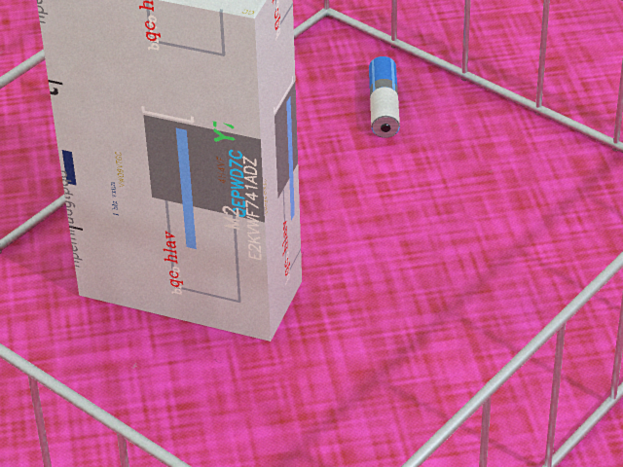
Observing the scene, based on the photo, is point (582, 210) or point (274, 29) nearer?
point (274, 29)

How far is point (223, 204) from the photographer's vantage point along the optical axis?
783 mm

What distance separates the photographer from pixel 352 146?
931 mm

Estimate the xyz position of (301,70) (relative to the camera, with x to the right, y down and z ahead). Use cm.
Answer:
(-0.5, -8.6, 97.9)

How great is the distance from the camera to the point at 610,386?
2.593ft

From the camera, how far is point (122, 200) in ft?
2.635

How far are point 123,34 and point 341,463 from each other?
19.9cm

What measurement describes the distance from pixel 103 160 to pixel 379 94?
0.197 metres

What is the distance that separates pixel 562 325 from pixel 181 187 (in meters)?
0.178

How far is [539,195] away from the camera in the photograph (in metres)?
0.901

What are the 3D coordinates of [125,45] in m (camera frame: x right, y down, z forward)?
(-0.074, -0.075, 0.744)

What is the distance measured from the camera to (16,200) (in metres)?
0.905

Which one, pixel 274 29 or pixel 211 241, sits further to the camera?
pixel 211 241

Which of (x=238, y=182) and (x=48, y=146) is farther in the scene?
(x=48, y=146)

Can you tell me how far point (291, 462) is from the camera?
0.777 metres

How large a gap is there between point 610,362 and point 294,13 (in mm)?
303

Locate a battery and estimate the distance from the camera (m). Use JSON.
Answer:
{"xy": [384, 97], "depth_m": 0.937}

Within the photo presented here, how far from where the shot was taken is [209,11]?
717 mm
